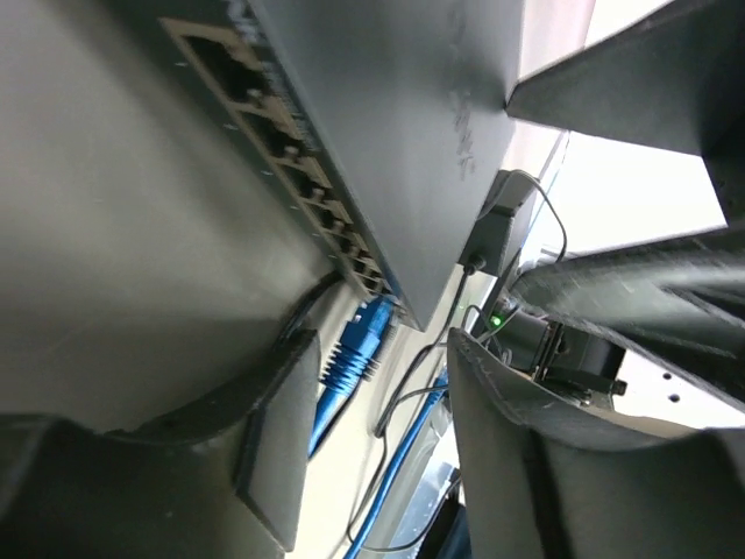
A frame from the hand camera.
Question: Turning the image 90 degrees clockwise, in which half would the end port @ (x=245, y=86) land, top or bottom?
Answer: top

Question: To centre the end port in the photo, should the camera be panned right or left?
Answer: left

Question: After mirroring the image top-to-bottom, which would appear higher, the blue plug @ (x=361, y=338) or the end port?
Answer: the blue plug

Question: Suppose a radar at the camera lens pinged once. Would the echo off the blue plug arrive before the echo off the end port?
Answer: no

